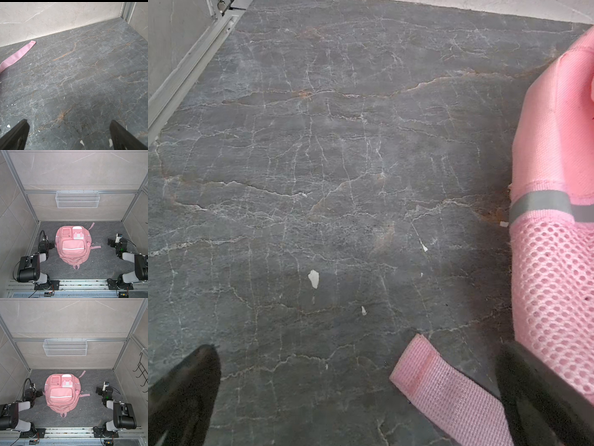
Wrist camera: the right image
You point straight at the grey reflective strip at pixel (x=577, y=211) after moving 0.102 metres right and 0.026 metres up.
Along the gripper's pointing direction, the grey reflective strip at pixel (x=577, y=211) lies ahead of the fingertips by 0.053 metres.
